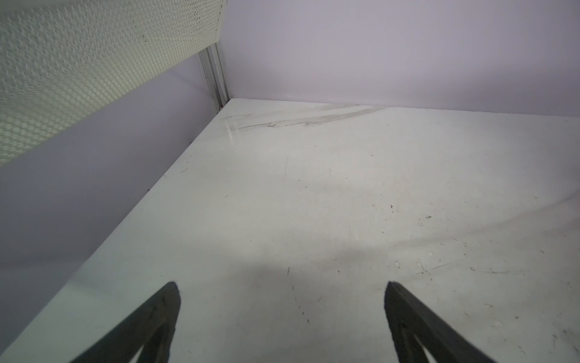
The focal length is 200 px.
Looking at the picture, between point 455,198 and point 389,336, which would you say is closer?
point 389,336

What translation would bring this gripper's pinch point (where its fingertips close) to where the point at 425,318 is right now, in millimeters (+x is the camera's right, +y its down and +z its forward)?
(51, -3, -22)

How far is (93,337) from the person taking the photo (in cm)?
15.9

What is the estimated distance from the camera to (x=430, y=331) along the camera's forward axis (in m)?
0.07

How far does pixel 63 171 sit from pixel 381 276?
0.31 meters

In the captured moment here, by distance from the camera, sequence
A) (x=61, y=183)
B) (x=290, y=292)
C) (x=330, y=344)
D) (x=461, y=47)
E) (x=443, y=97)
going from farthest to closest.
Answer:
(x=443, y=97), (x=461, y=47), (x=61, y=183), (x=290, y=292), (x=330, y=344)

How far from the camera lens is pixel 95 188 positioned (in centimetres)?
22.6

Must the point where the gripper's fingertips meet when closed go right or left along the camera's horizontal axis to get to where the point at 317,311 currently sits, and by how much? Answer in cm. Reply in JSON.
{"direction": "right", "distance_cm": 2.5}

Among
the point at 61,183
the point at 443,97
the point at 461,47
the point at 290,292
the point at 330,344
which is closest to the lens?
the point at 330,344

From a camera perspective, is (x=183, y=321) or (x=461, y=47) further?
(x=461, y=47)

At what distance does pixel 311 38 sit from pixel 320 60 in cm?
3.8

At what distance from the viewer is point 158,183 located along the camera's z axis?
273 millimetres

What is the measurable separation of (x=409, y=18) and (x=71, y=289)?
20.30 inches

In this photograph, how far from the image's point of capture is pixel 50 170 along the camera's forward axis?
0.627ft

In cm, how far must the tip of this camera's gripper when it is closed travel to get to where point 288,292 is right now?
8.4

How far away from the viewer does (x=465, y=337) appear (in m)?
0.14

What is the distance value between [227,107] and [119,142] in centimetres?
20.4

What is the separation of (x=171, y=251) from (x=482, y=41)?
49.4 cm

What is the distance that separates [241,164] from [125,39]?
179mm

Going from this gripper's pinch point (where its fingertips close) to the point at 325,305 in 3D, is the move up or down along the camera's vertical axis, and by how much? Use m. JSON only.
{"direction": "down", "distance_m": 0.043}

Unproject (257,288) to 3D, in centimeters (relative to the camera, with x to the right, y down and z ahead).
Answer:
(-2.3, 8.8, 17.4)

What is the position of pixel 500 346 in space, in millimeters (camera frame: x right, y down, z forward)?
(146, 106, 138)

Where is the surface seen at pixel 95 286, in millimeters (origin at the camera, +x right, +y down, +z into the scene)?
(-173, 92, 186)

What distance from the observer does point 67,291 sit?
185 mm

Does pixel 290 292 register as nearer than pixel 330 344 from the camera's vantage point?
No

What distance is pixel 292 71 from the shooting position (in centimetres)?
40.3

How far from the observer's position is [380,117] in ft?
1.13
